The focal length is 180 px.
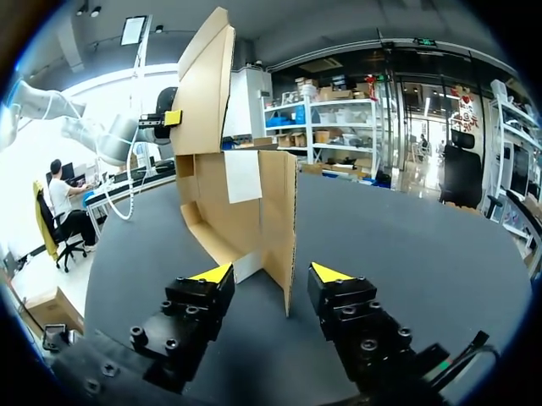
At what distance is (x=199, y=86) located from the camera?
0.157m

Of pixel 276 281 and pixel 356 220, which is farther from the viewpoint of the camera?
pixel 356 220

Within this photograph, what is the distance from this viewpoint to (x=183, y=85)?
0.682 ft

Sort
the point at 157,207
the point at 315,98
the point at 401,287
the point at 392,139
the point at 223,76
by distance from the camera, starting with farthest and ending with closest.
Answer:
the point at 315,98 → the point at 392,139 → the point at 157,207 → the point at 401,287 → the point at 223,76

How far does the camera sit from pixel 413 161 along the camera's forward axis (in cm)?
323.3

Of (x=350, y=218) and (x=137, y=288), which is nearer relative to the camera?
(x=137, y=288)

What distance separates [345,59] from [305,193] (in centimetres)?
405.5

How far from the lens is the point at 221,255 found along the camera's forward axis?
0.769 ft

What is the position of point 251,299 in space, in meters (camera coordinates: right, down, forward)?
(-0.022, 0.098, 0.163)

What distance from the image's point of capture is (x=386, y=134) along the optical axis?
2144 mm

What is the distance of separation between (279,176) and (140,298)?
0.215 m

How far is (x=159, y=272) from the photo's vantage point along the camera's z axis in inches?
7.71

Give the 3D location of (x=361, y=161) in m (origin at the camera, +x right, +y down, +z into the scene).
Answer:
(1.338, -0.628, 2.427)

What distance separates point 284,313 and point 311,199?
0.993ft

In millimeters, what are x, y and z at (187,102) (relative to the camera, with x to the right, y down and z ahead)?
(-114, -135, 192)

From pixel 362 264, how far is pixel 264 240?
0.409 feet

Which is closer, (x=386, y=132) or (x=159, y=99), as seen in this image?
(x=159, y=99)

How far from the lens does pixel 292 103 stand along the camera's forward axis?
9.442 feet

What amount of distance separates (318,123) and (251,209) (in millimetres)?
2989

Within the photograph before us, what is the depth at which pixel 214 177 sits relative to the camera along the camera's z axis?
249mm

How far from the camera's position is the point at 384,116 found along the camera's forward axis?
6.759 feet

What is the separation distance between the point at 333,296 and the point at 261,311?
0.105m

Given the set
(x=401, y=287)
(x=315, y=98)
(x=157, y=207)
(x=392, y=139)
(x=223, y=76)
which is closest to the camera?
(x=223, y=76)
